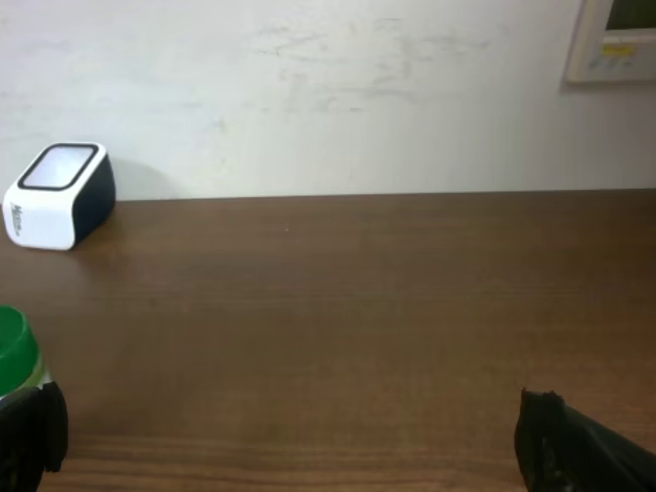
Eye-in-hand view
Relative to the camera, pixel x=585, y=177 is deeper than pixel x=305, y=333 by 28.1 centimeters.
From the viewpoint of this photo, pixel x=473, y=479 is 27.2 centimeters away.
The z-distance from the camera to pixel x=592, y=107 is 61.2 centimeters.
